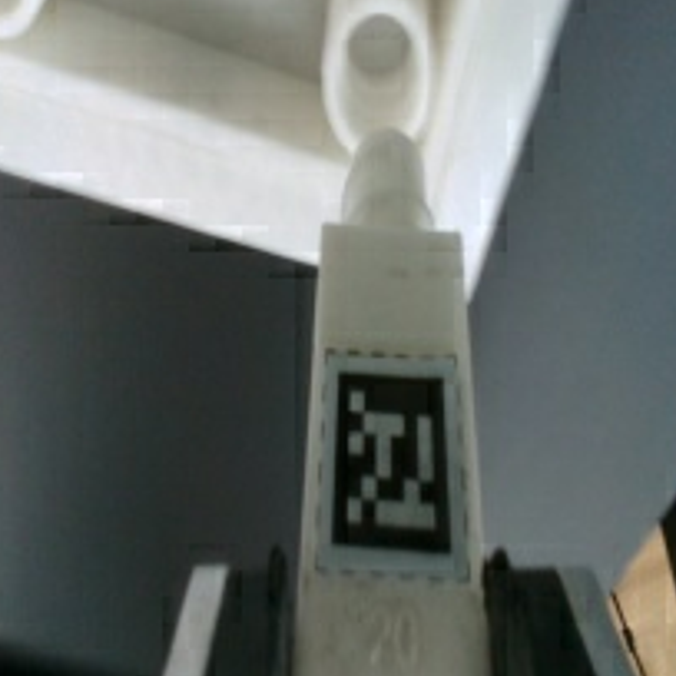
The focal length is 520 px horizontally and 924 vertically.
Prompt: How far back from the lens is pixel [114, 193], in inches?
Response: 7 in.

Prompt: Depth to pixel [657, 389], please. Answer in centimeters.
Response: 25 cm.

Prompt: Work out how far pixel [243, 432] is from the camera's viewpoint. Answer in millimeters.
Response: 277 mm.

